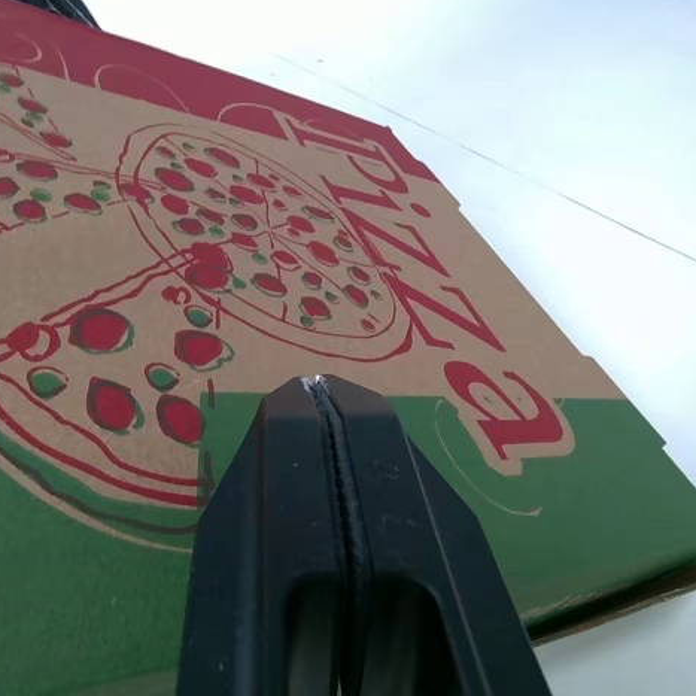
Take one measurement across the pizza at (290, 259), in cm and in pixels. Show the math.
Actual size ≈ 8.8 cm
Edges: (120, 165), (407, 324)
Size in the image = √((407 − 120)² + (324 − 165)²) = 328 px
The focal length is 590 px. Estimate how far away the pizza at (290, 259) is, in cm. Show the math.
Depth = focal length × actual size / size in the image = 590 × 8.8 / 328 = 15.8 cm
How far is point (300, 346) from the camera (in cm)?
13.2
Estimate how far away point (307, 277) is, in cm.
15.5
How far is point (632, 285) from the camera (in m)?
0.265
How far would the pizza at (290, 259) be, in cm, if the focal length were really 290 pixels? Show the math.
Depth = focal length × actual size / size in the image = 290 × 8.8 / 328 = 7.8 cm
